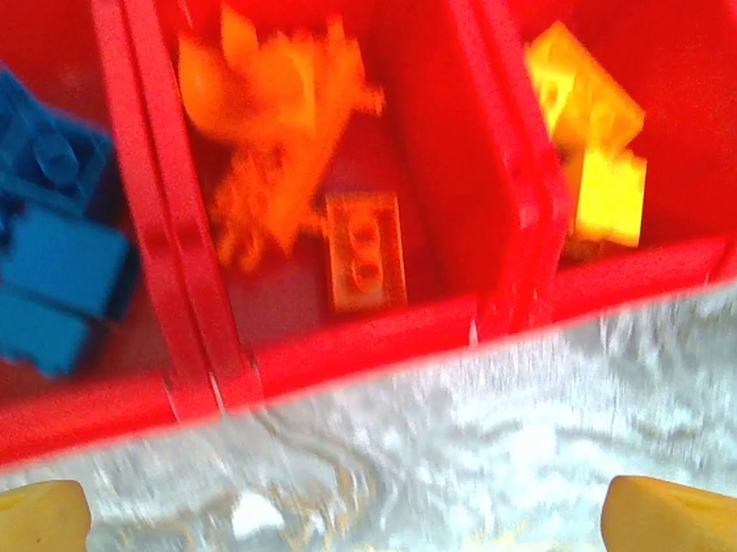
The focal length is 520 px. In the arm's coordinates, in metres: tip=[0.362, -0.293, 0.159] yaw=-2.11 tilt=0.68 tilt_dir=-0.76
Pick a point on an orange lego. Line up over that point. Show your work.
Orange lego: pixel (362, 222)
Going straight down, the gripper lands at: (287, 459)
Error right in the picture ≈ 0.029 m
Error up in the picture ≈ 0.101 m
Picture right, in the arm's axes = (cos(yaw), sin(yaw)) = (cos(-2.11), sin(-2.11)) = (-0.513, -0.858)
Picture up, in the arm's axes = (-sin(yaw), cos(yaw)) = (0.858, -0.513)
Move = error right · picture right + error up · picture up = 0.029 · (-0.513, -0.858) + 0.101 · (0.858, -0.513) = (0.072, -0.077) m
Goal = tip + move = (0.362, -0.293) + (0.072, -0.077) = (0.434, -0.370) m
Length of the move = √(0.072² + (-0.077)²) = 0.105 m
Lined up already (within 0.02 m)? 0.105 ≥ 0.02, so no
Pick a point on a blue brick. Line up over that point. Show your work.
Blue brick: pixel (80, 265)
Going straight down, the gripper lands at: (287, 459)
Error right in the picture ≈ -0.081 m
Error up in the picture ≈ 0.074 m
Picture right, in the arm's axes = (cos(yaw), sin(yaw)) = (cos(-2.11), sin(-2.11)) = (-0.513, -0.858)
Picture up, in the arm's axes = (-sin(yaw), cos(yaw)) = (0.858, -0.513)
Move = error right · picture right + error up · picture up = -0.081 · (-0.513, -0.858) + 0.074 · (0.858, -0.513) = (0.105, 0.032) m
Goal = tip + move = (0.362, -0.293) + (0.105, 0.032) = (0.467, -0.261) m
Length of the move = √(0.105² + 0.032²) = 0.110 m
Lined up already (within 0.02 m)? 0.110 ≥ 0.02, so no
